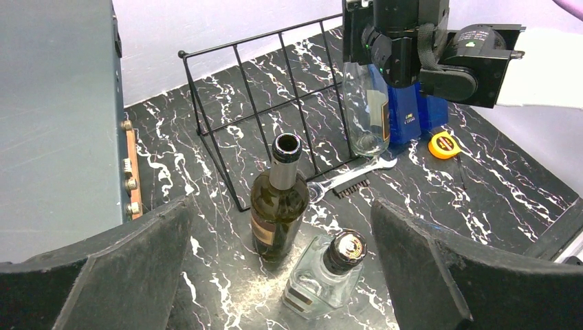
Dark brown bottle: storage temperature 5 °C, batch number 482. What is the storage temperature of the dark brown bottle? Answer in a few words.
5 °C
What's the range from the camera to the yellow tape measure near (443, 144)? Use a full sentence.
Looking through the camera, the yellow tape measure near (443, 144) is about 64.1 cm away.
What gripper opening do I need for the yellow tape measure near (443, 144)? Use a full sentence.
The yellow tape measure near (443, 144) has a width of 6.2 cm.
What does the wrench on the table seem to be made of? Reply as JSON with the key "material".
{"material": "metal"}
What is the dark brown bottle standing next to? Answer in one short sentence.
The dark brown bottle is standing next to a clear bottle with a black cap.
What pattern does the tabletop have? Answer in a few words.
Dark with light speckles
